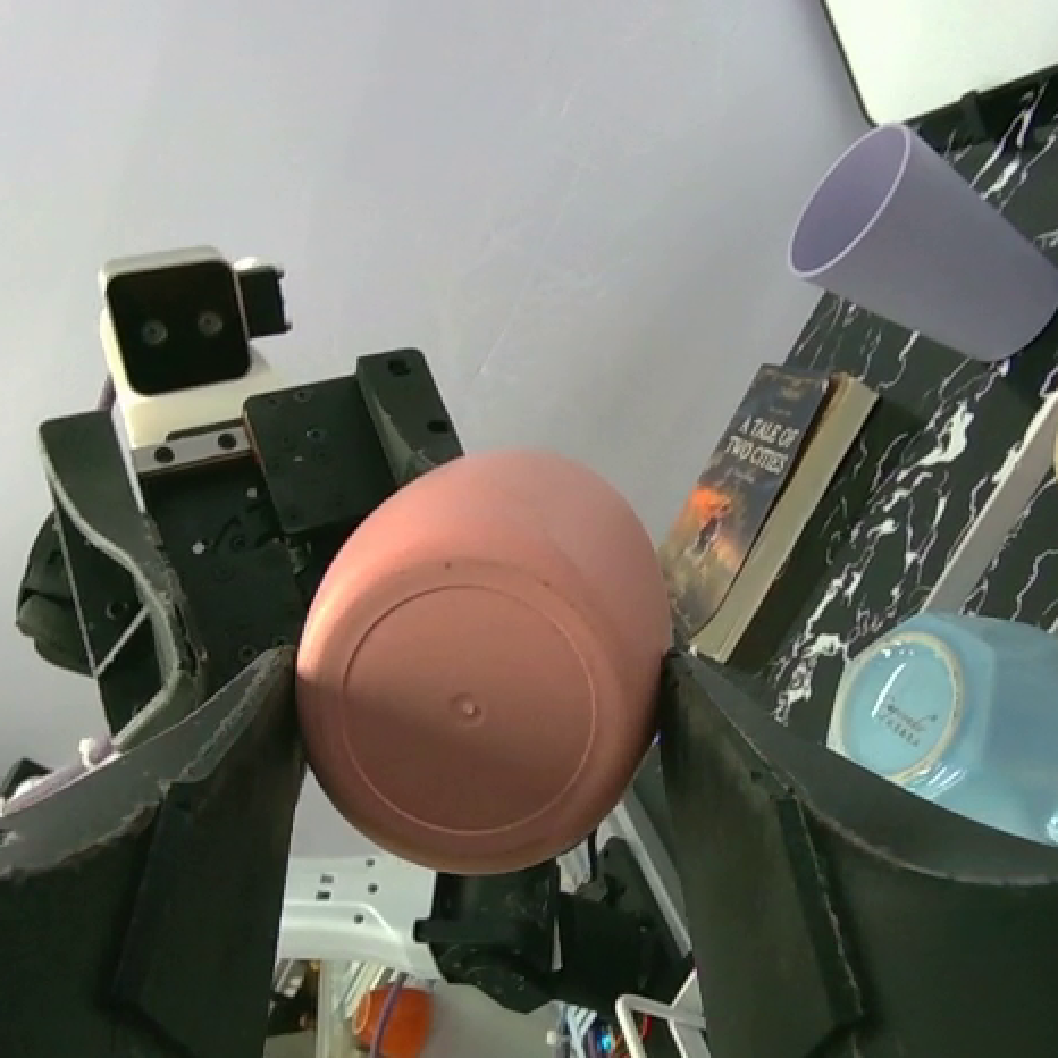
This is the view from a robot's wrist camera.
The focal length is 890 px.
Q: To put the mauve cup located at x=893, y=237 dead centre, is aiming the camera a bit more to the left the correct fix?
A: no
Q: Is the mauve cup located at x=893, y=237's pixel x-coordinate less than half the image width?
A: no
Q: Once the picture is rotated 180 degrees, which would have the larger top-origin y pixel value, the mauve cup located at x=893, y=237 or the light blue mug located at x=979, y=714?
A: the mauve cup
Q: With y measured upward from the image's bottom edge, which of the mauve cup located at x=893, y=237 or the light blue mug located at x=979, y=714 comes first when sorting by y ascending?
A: the light blue mug
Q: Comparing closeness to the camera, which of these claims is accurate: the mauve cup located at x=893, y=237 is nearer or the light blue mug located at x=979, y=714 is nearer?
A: the light blue mug is nearer
